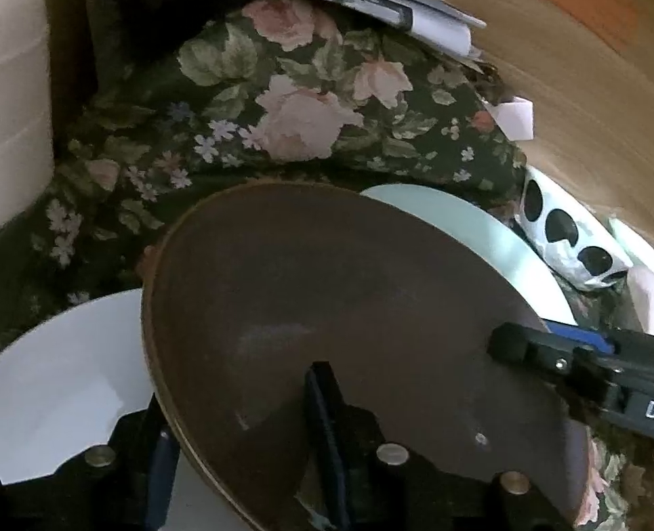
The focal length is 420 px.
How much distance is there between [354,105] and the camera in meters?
0.228

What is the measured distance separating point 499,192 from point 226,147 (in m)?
0.219

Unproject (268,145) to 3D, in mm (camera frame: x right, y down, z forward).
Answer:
(-32, -70, 232)

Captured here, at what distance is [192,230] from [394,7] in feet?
0.512

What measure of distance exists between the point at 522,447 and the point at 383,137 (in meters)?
0.186

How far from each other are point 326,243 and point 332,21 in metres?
0.124

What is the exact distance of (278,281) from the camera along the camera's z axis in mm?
166

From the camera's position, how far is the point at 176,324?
118mm

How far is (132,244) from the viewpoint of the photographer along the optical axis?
0.642ft

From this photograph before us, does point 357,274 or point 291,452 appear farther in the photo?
point 357,274

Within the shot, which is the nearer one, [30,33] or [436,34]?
[30,33]

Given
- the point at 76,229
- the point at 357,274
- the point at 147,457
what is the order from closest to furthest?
1. the point at 147,457
2. the point at 76,229
3. the point at 357,274

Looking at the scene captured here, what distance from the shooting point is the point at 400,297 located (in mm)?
193

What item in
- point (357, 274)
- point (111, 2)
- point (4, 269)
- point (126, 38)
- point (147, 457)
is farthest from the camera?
point (126, 38)

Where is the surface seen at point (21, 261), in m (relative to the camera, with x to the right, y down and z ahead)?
(-0.099, -0.002, 0.110)

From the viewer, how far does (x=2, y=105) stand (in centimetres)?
8.2

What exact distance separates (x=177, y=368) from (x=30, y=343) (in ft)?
0.204

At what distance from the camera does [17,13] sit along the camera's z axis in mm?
73

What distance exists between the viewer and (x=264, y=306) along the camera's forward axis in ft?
0.502

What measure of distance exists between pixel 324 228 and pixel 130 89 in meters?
0.130

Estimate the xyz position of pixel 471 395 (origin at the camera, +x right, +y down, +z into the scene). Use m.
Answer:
(0.063, 0.054, 0.164)

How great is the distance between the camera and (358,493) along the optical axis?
0.238 feet
